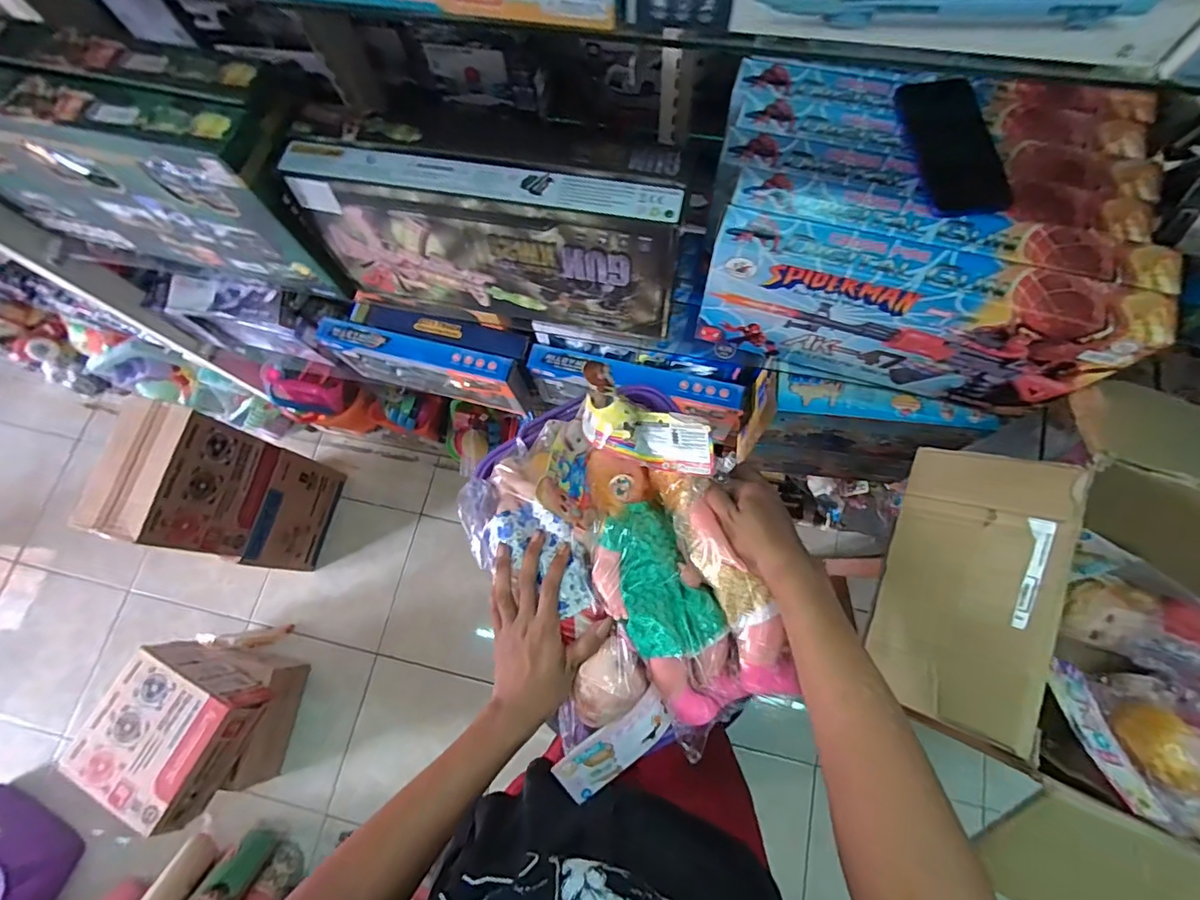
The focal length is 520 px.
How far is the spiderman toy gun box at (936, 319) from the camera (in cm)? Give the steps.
Edge pixels: (712, 247), (1169, 345)
Physical size across the view: about 51.9 cm
Size in the image = sqrt((1169 - 712)^2 + (345 - 247)^2) = 467 px
Depth = focal length * physical size / size in the image = 520 * 51.9 / 467 = 57.8 cm
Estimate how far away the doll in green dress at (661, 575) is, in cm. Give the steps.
Edge pixels: (586, 462), (720, 713)
Physical size across the view: about 30.7 cm
Size in the image = sqrt((720 - 586)^2 + (713 - 462)^2) = 285 px
Depth = focal length * physical size / size in the image = 520 * 30.7 / 285 = 56.0 cm
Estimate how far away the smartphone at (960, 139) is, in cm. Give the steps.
Edge pixels: (928, 81), (977, 214)
Physical size across the view: about 14.2 cm
Size in the image = sqrt((977 - 928)^2 + (214 - 81)^2) = 142 px
Depth = focal length * physical size / size in the image = 520 * 14.2 / 142 = 52.0 cm
